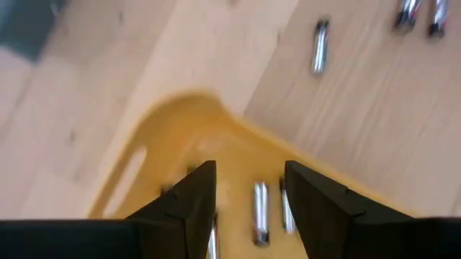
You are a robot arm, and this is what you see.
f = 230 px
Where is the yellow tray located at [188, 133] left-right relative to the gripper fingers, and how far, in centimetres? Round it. Probably 5 cm to the left.
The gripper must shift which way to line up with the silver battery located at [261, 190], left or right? Right for the silver battery located at [261, 190].
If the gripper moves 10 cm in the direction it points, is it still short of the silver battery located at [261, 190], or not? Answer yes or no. No
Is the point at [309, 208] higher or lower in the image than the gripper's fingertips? The point at [309, 208] is lower in the image.
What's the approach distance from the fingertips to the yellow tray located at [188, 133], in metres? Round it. 0.10 m forward.
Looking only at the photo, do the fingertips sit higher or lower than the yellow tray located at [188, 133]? In the photo, the fingertips appear lower than the yellow tray located at [188, 133].
